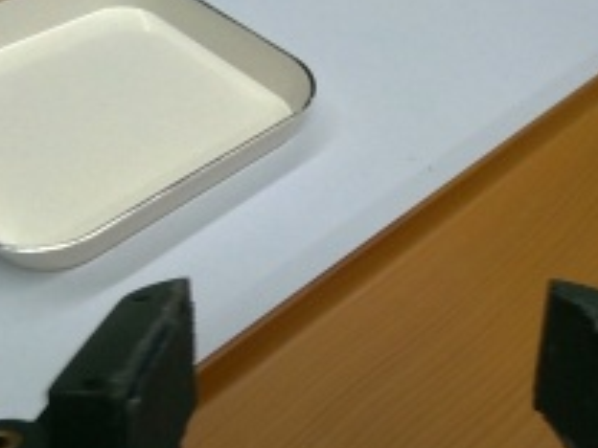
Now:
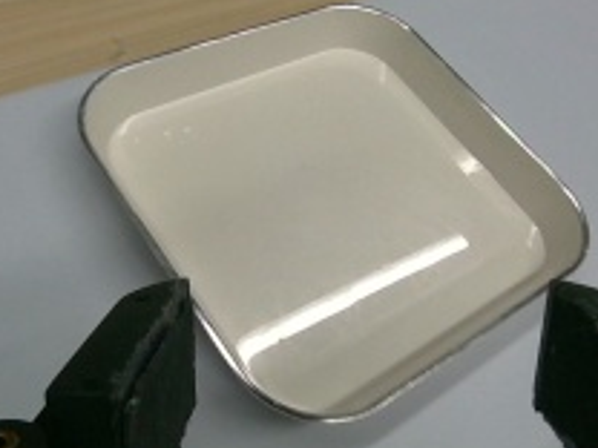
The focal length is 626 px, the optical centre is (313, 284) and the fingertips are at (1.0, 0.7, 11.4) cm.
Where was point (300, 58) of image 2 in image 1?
[71, 21]
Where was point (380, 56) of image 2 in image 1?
[145, 7]
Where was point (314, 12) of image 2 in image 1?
out of view
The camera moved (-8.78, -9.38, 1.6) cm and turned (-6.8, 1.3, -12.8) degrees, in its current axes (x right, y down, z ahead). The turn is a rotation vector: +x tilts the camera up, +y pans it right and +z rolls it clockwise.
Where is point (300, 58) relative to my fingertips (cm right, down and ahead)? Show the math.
Match in image 1: (71, 21)
Lens distortion: small
Without the rotation = (71, 21) rotated by (6.8, -1.3, 12.8) degrees = (116, -127)
Parallax in y = -127 - 58 = -185 px
Pixels from centre = -127 - 284 = -411 px
Depth = (focal length * move down - pixels from centre * move ahead) / parallax = (626 * (-9.38) - (-411) * 1.6) / (-185) = (-5871.88 - (-657.6)) / (-185) = -5214.28 / (-185) = 28.2 cm
Right of the camera = (x - centre x) * depth / focal length = (300 - 313) * 28.2 / 626 = -0.6 cm
Down from the camera = (y - centre y) * depth / focal length = (58 - 284) * 28.2 / 626 = -10.2 cm
From the fingertips = (right, down, depth) - fingertips = (-0.6, -10.2, 28.2) - (1.0, 0.7, 11.4) = (-1.6, -10.9, 16.8) cm
If I closed now, would that point be between the fingertips? no
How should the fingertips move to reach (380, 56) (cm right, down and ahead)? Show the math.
Match in image 1: (145, 7)
Lens distortion: small
Without the rotation = (145, 7) rotated by (6.8, -1.3, 12.8) degrees = (197, -124)
Parallax in x = 197 - 380 = -183 px
Pixels from centre = 197 - 313 = -116 px
Depth = (focal length * move right - pixels from centre * move ahead) / parallax = (626 * (-8.78) - (-116) * 1.6) / (-183) = (-5496.28 - (-185.6)) / (-183) = -5310.68 / (-183) = 29.0 cm
Right of the camera = (x - centre x) * depth / focal length = (380 - 313) * 29.0 / 626 = 3.1 cm
Down from the camera = (y - centre y) * depth / focal length = (56 - 284) * 29.0 / 626 = -10.6 cm
From the fingertips = (right, down, depth) - fingertips = (3.1, -10.6, 29.0) - (1.0, 0.7, 11.4) = (2.1, -11.3, 17.6) cm
If I closed now, would that point be between the fingertips? no
